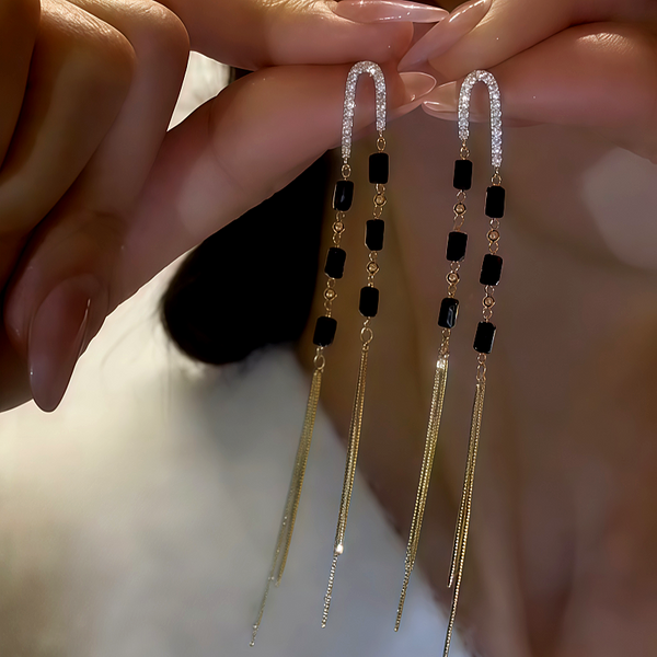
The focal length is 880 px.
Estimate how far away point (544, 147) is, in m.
0.17
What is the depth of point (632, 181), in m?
0.16
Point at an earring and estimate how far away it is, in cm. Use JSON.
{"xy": [329, 320], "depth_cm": 15.6}
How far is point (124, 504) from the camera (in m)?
0.19
